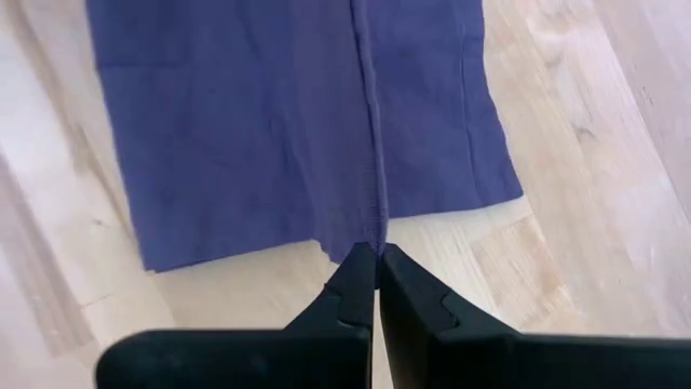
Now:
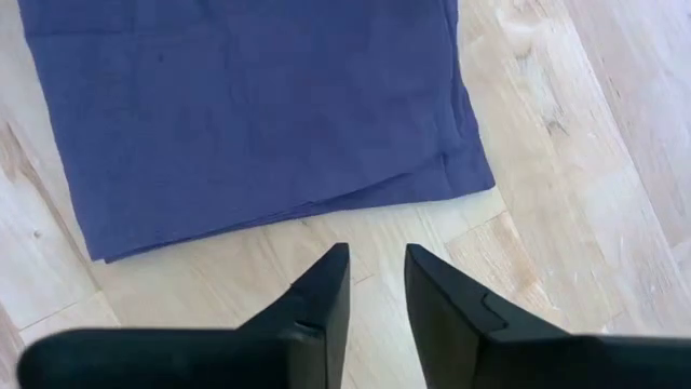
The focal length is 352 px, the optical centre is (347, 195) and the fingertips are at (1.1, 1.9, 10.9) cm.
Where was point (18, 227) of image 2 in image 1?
[84, 216]
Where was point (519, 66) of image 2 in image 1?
[550, 74]
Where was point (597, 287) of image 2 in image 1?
[625, 294]
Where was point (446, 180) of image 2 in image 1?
[475, 191]
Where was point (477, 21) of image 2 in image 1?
[507, 28]
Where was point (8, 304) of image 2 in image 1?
[73, 283]
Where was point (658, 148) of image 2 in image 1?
out of view
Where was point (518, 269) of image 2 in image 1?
[544, 273]
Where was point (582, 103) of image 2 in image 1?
[613, 110]
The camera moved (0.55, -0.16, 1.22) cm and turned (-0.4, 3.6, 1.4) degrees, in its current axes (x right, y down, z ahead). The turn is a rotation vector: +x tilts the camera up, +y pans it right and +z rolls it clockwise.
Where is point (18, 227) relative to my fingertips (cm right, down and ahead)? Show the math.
Same point in image 1: (84, 216)
Lens distortion: small
With the camera's turn undone = (84, 216) rotated by (0.4, -3.6, -1.4) degrees = (49, 222)
Parallax in x = 49 − 18 = 31 px
Pixels from centre = 49 − 347 = -298 px
Depth = (focal length × move right − pixels from centre × move ahead) / parallax = (352 × 0.55 − (-298) × 1.22) / 31 = (193.6 − (-363.56)) / 31 = 557.16 / 31 = 18.0 cm
Right of the camera ≈ -17.0 cm
Down from the camera ≈ 1.6 cm
Offset = (right, down, depth) − fingertips = (-17.0, 1.6, 18.0) − (1.1, 1.9, 10.9) = (-18.1, -0.3, 7.1) cm
Between the fingers? no
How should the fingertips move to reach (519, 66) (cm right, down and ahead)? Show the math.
Same point in image 1: (550, 74)
Lens distortion: small
With the camera's turn undone = (550, 74) rotated by (0.4, -3.6, -1.4) degrees = (519, 71)
Parallax in y = 71 − 66 = 5 px, too small to triangulate
Depth by eye ≈ 22.0 cm
Right of the camera ≈ 10.9 cm
Down from the camera ≈ -8.2 cm
Offset = (right, down, depth) − fingertips = (10.9, -8.2, 22.0) − (1.1, 1.9, 10.9) = (9.8, -10.1, 11.1) cm
Between the fingers? no
